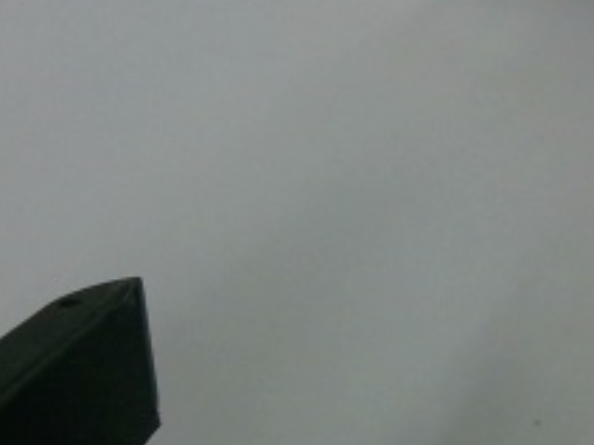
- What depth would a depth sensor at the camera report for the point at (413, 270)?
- 20.9 cm
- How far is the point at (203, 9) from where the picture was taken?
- 33.3 cm
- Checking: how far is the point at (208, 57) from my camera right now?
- 30.7 cm
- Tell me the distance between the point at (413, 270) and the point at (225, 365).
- 7.0 cm
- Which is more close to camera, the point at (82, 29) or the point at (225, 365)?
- the point at (225, 365)
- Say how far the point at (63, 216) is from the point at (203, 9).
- 14.2 cm
